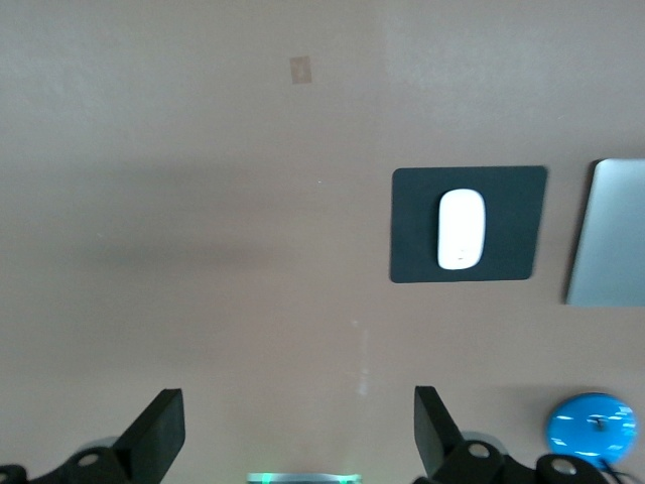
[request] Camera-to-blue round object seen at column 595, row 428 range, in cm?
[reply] About 61.7 centimetres
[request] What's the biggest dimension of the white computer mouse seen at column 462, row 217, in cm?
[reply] About 10.9 centimetres
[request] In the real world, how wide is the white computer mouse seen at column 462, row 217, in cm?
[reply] About 6.2 centimetres
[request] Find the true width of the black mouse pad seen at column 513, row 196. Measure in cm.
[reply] About 20.2 centimetres
